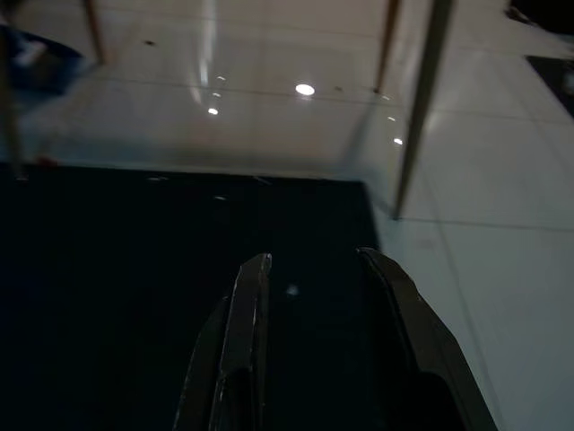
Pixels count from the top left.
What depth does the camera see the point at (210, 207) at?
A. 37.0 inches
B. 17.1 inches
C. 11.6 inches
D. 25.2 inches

A. 37.0 inches

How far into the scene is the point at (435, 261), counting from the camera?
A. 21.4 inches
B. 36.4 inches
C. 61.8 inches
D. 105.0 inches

B. 36.4 inches

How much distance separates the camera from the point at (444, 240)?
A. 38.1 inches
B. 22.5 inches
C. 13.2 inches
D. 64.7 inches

A. 38.1 inches

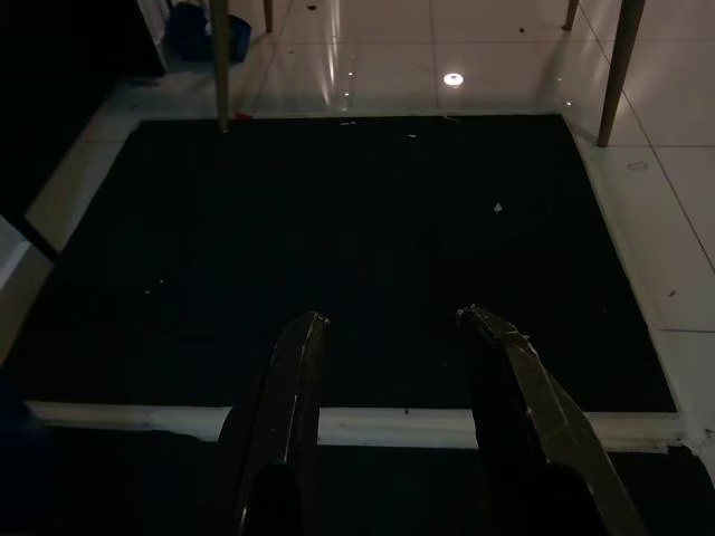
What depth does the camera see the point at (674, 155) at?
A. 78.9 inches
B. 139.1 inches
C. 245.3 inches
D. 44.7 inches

D. 44.7 inches

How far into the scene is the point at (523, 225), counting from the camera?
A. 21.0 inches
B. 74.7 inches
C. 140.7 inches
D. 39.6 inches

D. 39.6 inches

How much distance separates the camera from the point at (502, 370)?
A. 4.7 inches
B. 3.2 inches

B. 3.2 inches

